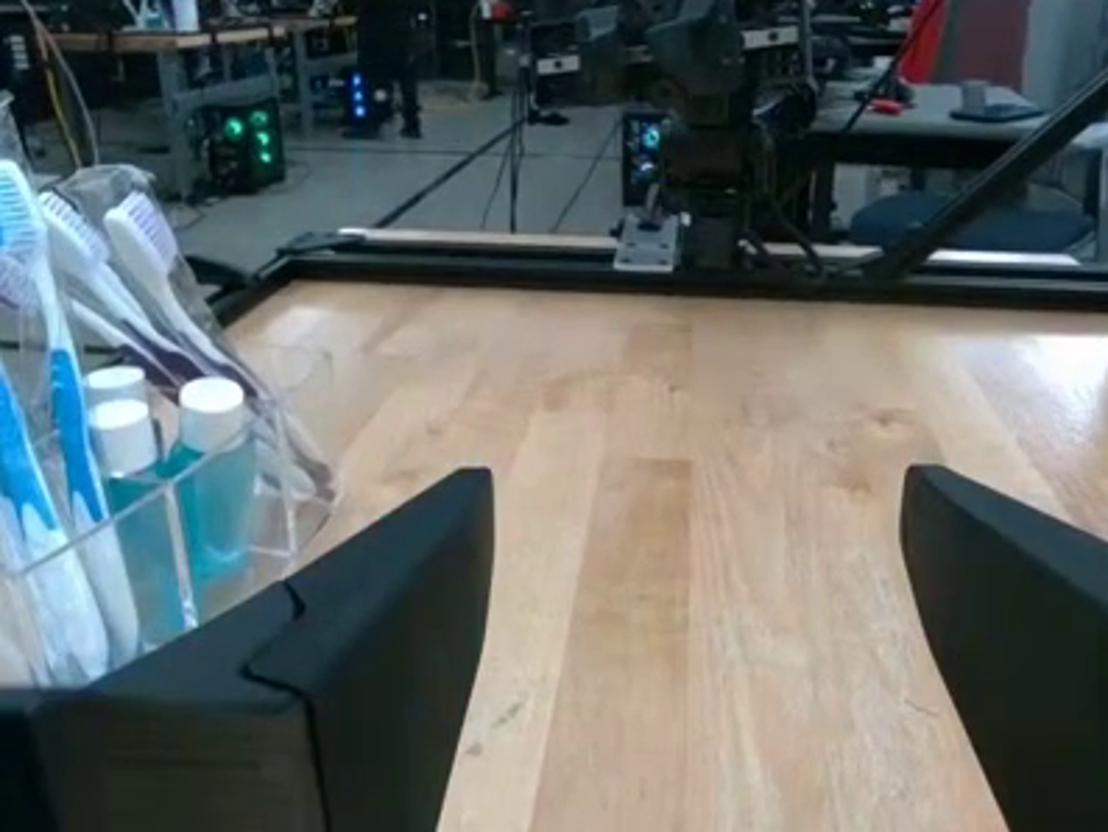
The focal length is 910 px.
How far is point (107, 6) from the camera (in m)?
3.83
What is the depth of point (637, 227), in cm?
84.6
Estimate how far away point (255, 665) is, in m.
0.06
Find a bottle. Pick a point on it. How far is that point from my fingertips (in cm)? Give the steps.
Where the fingertips would meet: at (694, 497), depth ~ 11.0 cm
Bottle: at (207, 467), depth ~ 33.9 cm
Forward = object depth - fingertip depth = 33.9 - 11.0 = 22.9 cm
Right of the fingertips ~ -16.2 cm
Down from the fingertips ~ 2.9 cm
Straight-line distance = sqrt(forward**2 + right**2 + down**2) = sqrt(22.9**2 + (-16.2)**2 + 2.9**2) = 28.2 cm
